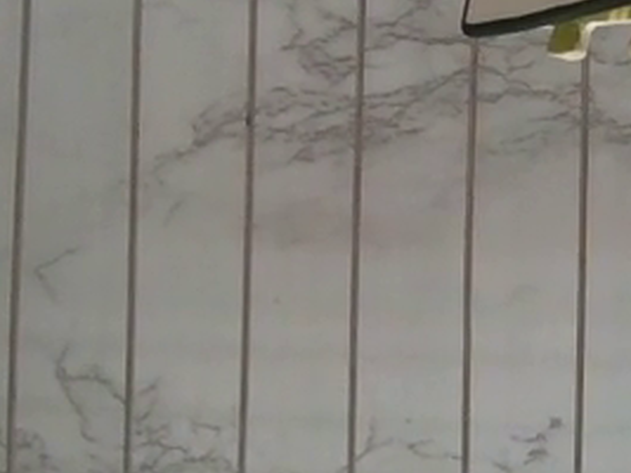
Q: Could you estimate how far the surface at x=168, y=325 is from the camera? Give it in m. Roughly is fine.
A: 0.28
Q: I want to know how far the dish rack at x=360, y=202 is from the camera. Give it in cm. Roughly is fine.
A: 28
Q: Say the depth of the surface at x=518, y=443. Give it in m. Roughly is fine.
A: 0.27
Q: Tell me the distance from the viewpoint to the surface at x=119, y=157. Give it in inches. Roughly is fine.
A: 11
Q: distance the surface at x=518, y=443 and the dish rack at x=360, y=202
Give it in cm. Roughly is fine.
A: 8
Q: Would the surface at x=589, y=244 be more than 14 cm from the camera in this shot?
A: yes
